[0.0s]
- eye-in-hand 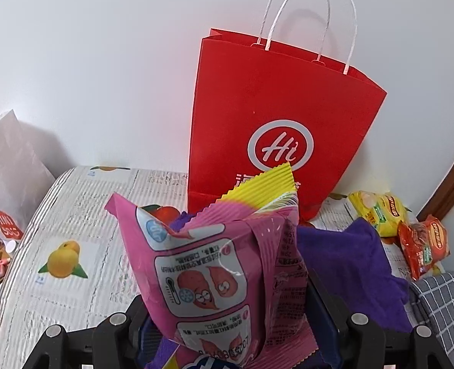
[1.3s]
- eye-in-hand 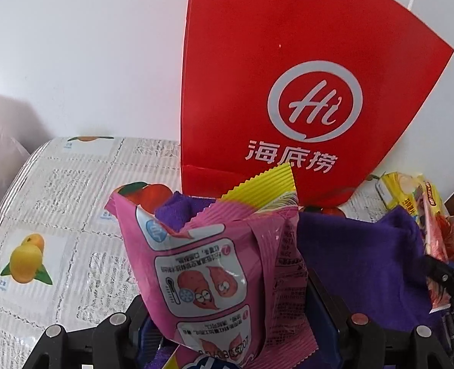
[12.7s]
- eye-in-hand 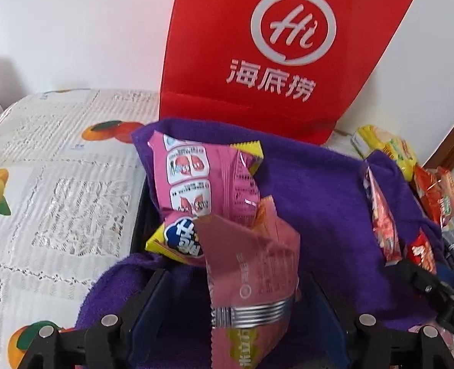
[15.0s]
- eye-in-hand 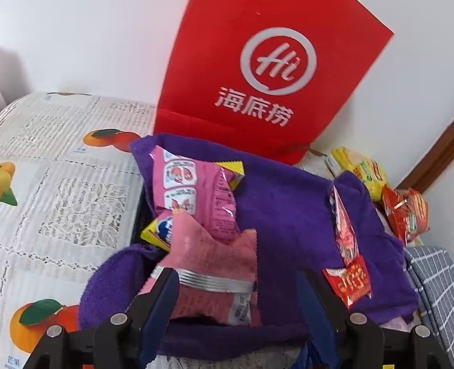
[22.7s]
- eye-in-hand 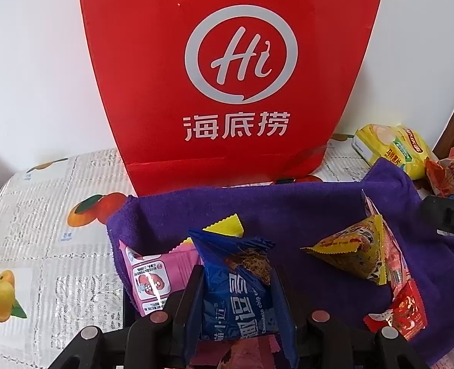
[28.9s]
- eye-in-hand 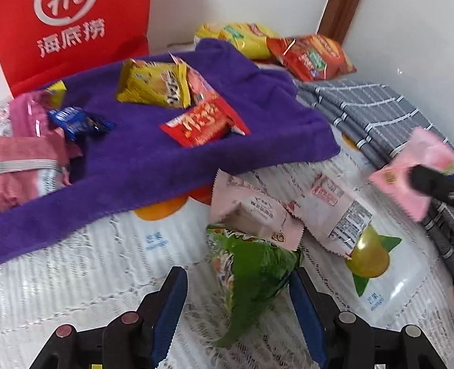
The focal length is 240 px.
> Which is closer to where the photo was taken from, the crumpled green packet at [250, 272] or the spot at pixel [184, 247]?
crumpled green packet at [250, 272]
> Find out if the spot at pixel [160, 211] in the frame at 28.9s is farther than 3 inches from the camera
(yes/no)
yes
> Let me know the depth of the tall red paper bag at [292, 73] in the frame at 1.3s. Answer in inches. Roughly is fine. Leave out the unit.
6
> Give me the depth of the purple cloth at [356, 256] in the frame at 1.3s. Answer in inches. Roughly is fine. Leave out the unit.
10
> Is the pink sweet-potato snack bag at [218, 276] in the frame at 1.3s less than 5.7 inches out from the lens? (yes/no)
yes
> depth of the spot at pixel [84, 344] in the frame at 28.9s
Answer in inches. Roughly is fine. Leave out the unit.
2
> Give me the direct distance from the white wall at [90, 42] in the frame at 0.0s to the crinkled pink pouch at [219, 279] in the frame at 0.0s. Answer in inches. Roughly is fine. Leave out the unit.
16
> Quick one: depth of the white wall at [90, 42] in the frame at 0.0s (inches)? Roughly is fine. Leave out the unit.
11
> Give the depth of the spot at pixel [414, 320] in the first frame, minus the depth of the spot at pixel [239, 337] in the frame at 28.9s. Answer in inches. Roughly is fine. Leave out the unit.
5
